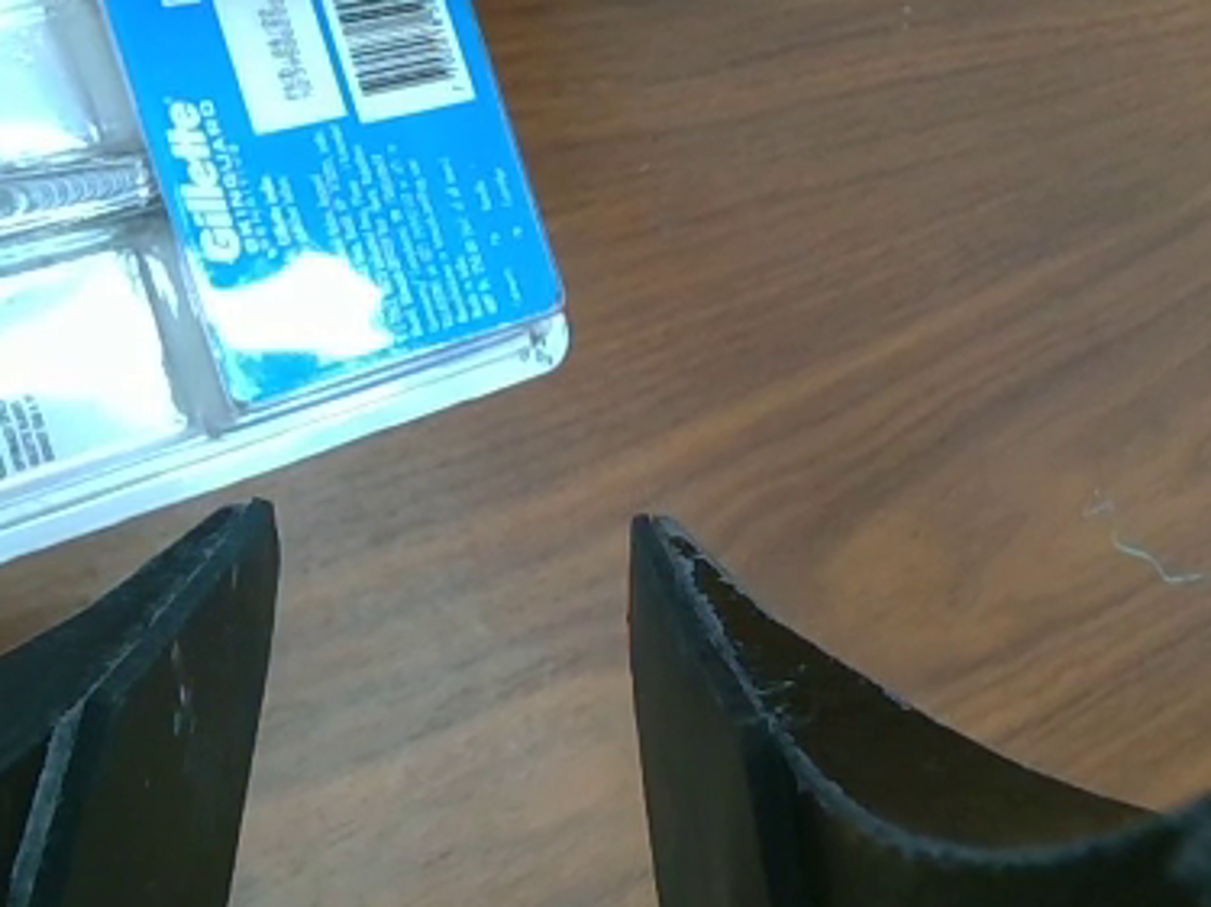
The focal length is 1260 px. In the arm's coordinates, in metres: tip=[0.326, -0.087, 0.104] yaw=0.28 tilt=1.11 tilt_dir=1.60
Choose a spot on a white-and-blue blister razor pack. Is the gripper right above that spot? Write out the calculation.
White-and-blue blister razor pack: pixel (14, 259)
Where the gripper would land: (237, 559)
Offset right in the image: about -0.043 m
Offset up in the image: about 0.050 m
Image right, in the arm's axes = (cos(yaw), sin(yaw)) = (cos(0.28), sin(0.28)) = (0.961, 0.276)
Image up, in the arm's axes = (-sin(yaw), cos(yaw)) = (-0.276, 0.961)
Move = offset right * image right + offset up * image up = -0.043 * (0.961, 0.276) + 0.050 * (-0.276, 0.961) = (-0.055, 0.036) m
New position = tip + move = (0.326, -0.087) + (-0.055, 0.036) = (0.271, -0.051) m
Distance to move = sqrt((-0.055)^2 + 0.036^2) = 0.066 m
Lined up (within 0.02 m)? 0.066 >= 0.02, so no
